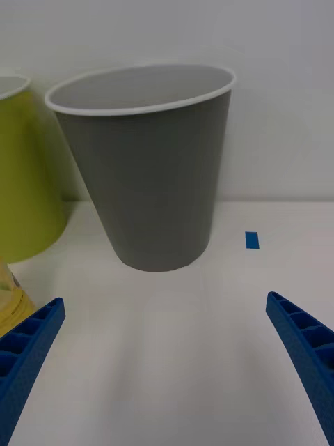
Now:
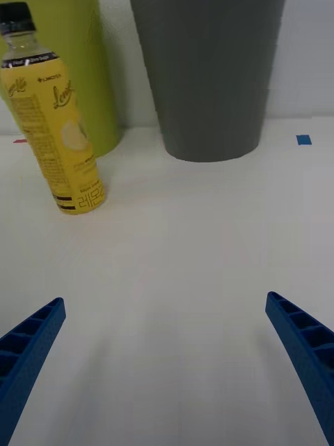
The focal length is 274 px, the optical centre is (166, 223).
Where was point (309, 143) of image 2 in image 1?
[257, 246]
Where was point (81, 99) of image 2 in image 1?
[14, 206]
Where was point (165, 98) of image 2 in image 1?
[104, 216]
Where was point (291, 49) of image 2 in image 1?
[240, 143]
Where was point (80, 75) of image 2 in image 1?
[11, 185]
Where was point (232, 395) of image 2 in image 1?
out of view
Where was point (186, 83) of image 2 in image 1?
[124, 212]
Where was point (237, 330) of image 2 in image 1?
out of view
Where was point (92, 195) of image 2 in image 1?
hidden
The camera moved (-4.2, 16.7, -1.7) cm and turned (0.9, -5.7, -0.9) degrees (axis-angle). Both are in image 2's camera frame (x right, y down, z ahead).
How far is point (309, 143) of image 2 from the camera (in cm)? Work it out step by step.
Same point in image 1: (257, 246)
Lens distortion: small
With the camera's turn undone = (257, 246) rotated by (-0.9, 5.7, 0.9) degrees = (288, 253)
Parallax in y = 253 − 143 = 110 px
Pixels from centre = 253 − 223 = 30 px
Depth = (focal length × move down − pixels from centre × move ahead) / parallax = (274 × 16.7 − 30 × (-1.7)) / 110 = (4575.8 − (-51)) / 110 = 4626.8 / 110 = 42.1 cm
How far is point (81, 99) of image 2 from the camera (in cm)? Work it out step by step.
Same point in image 1: (14, 206)
Lens distortion: small
With the camera's turn undone = (14, 206) rotated by (-0.9, 5.7, 0.9) degrees = (48, 209)
Parallax in y = 209 − 99 = 110 px
Pixels from centre = 209 − 223 = -14 px
Depth = (focal length × move down − pixels from centre × move ahead) / parallax = (274 × 16.7 − (-14) × (-1.7)) / 110 = (4575.8 − 23.8) / 110 = 4552 / 110 = 41.4 cm
